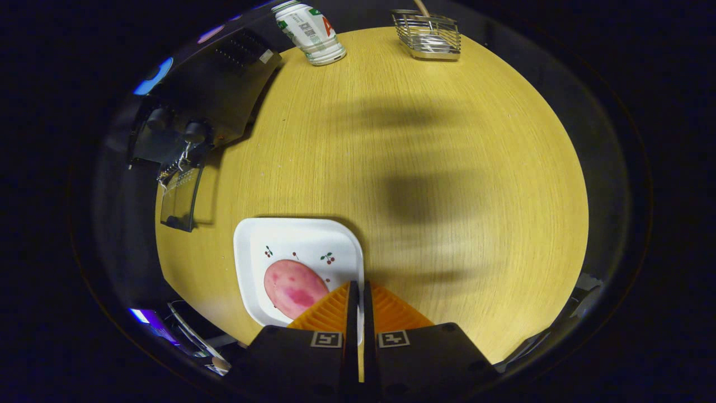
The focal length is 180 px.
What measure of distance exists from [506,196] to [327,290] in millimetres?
192

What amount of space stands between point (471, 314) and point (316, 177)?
222mm

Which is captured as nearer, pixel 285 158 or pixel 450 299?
pixel 450 299

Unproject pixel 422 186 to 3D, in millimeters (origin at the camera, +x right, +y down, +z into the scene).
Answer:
(49, -21, 146)

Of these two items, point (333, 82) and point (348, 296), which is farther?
point (333, 82)

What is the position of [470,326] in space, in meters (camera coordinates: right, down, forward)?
(0.110, 0.138, 0.125)

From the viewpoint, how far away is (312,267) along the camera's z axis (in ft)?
0.526

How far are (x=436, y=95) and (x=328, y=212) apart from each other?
176 millimetres

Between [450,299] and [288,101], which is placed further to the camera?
[288,101]

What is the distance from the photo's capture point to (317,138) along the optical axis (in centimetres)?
17.4

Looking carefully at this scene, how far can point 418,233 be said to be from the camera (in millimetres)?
146

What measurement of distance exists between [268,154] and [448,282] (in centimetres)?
24.8

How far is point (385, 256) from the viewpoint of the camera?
152 mm

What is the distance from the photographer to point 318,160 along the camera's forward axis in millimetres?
172

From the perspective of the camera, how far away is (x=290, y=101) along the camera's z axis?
0.190 metres

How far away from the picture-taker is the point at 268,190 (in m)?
0.189

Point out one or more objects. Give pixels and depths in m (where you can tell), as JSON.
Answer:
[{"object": "wire basket", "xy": [428, 36]}, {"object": "white square plate", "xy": [254, 246], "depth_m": 0.180}, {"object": "toaster oven", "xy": [224, 89]}, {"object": "food", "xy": [293, 286], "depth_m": 0.156}, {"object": "white can", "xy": [310, 31]}]

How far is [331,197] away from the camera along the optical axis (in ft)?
0.548
